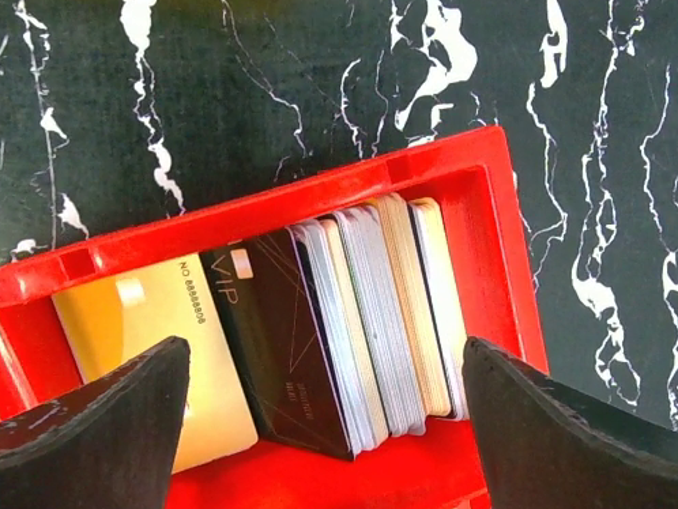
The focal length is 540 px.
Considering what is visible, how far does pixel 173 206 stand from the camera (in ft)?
0.696

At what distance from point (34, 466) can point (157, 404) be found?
49mm

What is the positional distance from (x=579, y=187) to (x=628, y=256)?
47mm

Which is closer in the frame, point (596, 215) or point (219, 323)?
point (219, 323)

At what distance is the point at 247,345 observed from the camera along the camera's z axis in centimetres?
20.6

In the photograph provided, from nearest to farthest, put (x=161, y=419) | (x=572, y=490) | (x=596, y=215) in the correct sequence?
(x=572, y=490) < (x=161, y=419) < (x=596, y=215)

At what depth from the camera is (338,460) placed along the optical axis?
196mm

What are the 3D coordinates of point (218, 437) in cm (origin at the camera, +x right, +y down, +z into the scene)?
(-4.8, 7.3, 20.9)

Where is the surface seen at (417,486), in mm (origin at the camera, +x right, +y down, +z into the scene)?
(27, 79, 178)

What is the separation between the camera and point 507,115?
246mm

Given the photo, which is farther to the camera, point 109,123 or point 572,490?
point 109,123

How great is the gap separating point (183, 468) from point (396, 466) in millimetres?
86

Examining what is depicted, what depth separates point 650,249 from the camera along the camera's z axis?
273 mm

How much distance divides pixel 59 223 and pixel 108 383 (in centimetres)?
12.0

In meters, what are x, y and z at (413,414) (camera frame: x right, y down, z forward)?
(0.028, 0.060, 0.195)

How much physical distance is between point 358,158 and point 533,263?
100mm

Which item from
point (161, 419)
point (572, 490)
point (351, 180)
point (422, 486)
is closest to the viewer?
point (572, 490)

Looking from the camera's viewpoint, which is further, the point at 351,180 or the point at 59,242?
the point at 59,242

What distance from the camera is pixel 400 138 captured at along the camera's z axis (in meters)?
0.234

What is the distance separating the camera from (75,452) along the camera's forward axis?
0.261 ft

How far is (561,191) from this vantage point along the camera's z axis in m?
0.257

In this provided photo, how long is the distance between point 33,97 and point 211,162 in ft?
0.221

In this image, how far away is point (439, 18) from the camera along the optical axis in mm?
233
